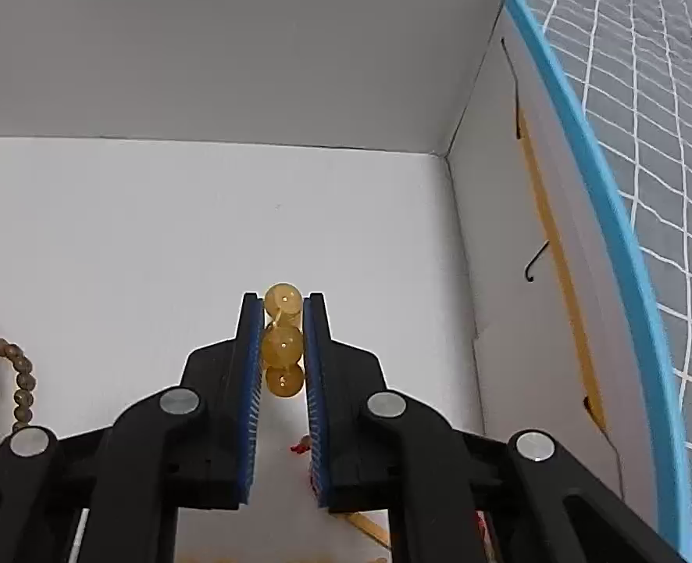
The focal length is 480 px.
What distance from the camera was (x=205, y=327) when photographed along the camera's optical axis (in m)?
0.216

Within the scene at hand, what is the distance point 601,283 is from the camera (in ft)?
0.419

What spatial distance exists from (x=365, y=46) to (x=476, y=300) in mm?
133

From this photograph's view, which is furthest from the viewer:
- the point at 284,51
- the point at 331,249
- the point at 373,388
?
the point at 331,249

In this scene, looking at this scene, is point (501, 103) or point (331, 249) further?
point (331, 249)

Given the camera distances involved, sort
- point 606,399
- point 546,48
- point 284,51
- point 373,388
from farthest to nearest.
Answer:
1. point 284,51
2. point 546,48
3. point 606,399
4. point 373,388

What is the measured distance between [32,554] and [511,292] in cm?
18.4

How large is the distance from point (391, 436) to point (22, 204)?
25.3cm

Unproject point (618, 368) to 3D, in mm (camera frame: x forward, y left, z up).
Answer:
(119, -76, -27)

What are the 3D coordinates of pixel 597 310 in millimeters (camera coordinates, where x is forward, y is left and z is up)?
(130, -75, -11)

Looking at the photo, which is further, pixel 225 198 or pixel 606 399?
pixel 225 198

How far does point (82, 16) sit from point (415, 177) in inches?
7.81

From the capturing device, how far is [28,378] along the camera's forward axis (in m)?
0.185

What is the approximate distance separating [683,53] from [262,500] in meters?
0.609

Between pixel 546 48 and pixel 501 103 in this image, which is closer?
pixel 546 48

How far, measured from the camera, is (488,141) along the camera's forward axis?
21.5cm

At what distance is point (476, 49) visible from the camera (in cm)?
20.8

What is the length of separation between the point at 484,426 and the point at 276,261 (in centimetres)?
12.8

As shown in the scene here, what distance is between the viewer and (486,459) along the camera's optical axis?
0.075 metres

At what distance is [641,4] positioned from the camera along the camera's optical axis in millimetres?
469

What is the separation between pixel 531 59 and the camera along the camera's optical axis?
16.2 centimetres

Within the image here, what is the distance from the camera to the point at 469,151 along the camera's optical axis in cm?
24.1

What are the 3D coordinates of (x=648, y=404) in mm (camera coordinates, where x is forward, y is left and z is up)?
(104, -78, -35)
